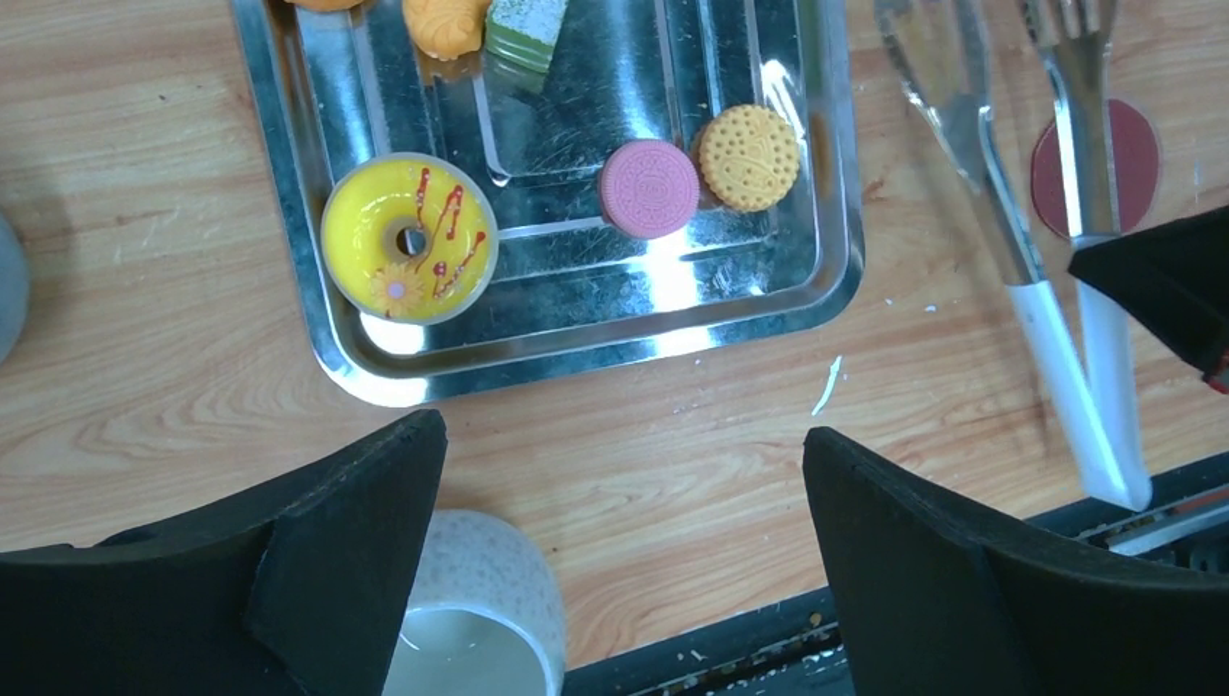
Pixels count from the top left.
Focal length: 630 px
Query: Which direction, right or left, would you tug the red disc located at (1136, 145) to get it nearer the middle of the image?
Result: left
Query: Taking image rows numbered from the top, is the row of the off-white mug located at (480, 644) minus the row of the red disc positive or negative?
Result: positive
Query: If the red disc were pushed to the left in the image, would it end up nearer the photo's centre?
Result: yes
